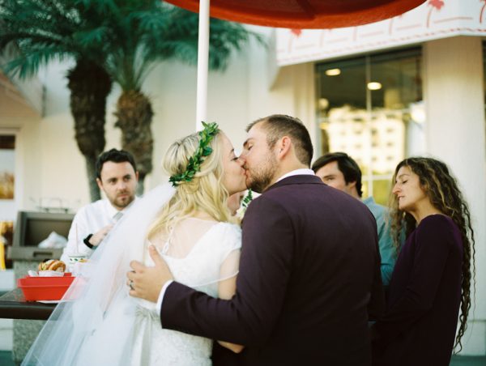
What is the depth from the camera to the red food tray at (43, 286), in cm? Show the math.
Edges: (17, 285), (72, 281)
Actual size parallel to the image plane ≈ 28.8 cm
Apparent size = √((72 - 17)² + (285 - 281)²) = 55 px
Focal length ≈ 530 px
Depth = focal length · actual size / apparent size = 530 · 28.8 / 55 = 277.5 cm
